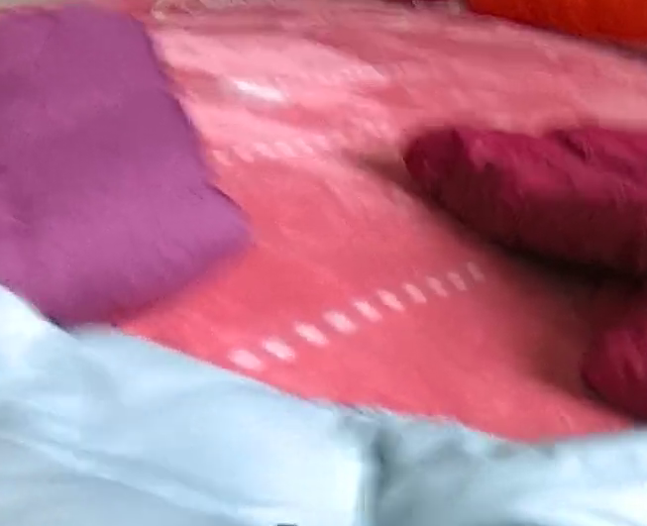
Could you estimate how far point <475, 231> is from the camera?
It's roughly 404 mm from the lens.
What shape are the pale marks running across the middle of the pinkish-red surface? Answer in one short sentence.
They are short, roughly rectangular dashes with soft edges.
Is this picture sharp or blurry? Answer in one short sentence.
The picture is blurry, with soft, smeared edges.
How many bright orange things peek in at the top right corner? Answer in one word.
One
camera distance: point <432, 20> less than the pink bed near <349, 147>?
No
